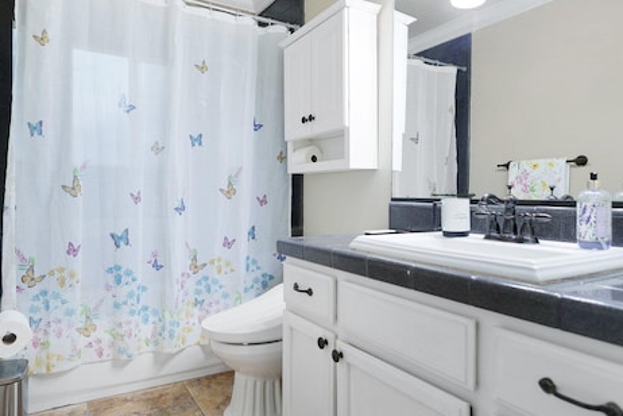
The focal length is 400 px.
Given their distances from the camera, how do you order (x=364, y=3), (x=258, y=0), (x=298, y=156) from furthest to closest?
1. (x=258, y=0)
2. (x=298, y=156)
3. (x=364, y=3)

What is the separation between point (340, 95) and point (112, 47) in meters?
1.17

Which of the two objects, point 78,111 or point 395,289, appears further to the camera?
point 78,111

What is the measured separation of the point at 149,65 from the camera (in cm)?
203

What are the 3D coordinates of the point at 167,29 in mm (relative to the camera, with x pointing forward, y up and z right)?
(2072, 955, -769)

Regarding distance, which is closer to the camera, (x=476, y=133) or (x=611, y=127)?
(x=611, y=127)

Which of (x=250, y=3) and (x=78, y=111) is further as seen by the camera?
(x=250, y=3)

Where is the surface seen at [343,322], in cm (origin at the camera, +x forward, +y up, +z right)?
(123, -34, 9)

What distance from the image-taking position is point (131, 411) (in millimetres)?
1936

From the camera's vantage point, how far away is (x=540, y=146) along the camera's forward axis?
4.30 feet

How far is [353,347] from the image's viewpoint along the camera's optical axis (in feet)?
3.91

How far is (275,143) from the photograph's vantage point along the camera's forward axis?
2447mm

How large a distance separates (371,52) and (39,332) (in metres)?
2.05

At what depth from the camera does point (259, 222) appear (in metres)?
2.42

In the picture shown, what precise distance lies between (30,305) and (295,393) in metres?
1.32

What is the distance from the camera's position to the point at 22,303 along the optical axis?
1805 millimetres

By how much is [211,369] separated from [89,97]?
1.62m

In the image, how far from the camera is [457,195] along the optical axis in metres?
1.53

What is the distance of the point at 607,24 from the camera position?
1139 millimetres

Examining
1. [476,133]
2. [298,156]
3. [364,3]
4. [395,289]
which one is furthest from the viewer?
[298,156]

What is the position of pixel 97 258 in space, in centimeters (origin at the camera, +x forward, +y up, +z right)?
(196, -25, -107)

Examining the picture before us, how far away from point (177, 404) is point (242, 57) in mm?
1893

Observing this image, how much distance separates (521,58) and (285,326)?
4.03 ft
